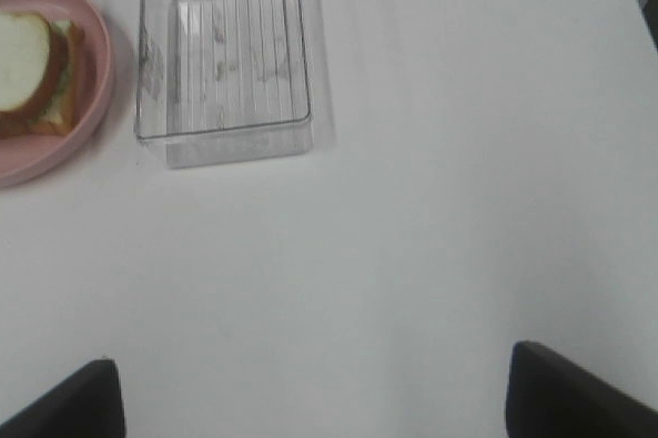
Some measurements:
Left or right: which way must the jaws travel to line up with the plate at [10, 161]?
Options: right | left
Answer:
left
20 cm forward along the gripper axis — would that still leave it short of the plate?
Options: Yes | No
Answer:
Yes
